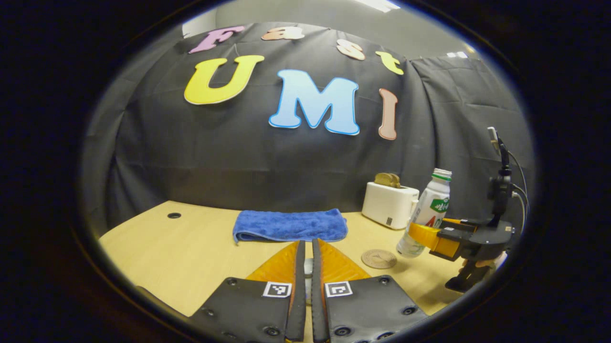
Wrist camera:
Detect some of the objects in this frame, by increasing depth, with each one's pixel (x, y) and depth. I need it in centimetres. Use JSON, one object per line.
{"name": "round wooden coaster", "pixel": [376, 258], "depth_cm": 31.1}
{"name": "yellow letter U", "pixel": [197, 91], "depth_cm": 43.0}
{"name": "blue towel", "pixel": [329, 226], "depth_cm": 47.8}
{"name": "white toaster", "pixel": [392, 207], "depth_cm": 51.4}
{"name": "blue letter M", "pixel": [298, 85], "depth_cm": 56.8}
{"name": "brown letter I", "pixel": [386, 130], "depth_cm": 70.5}

